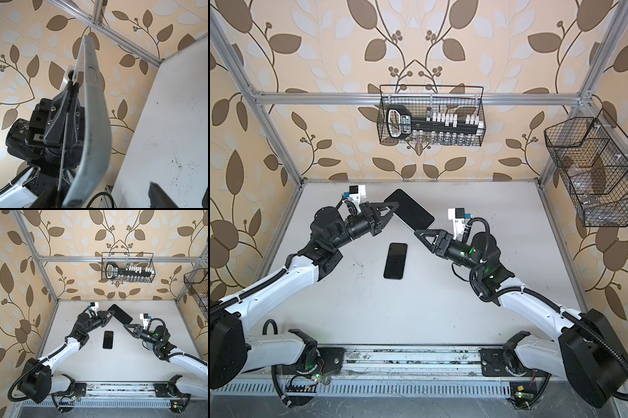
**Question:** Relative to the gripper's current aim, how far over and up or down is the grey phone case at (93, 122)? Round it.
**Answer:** Left 0 cm and up 6 cm.

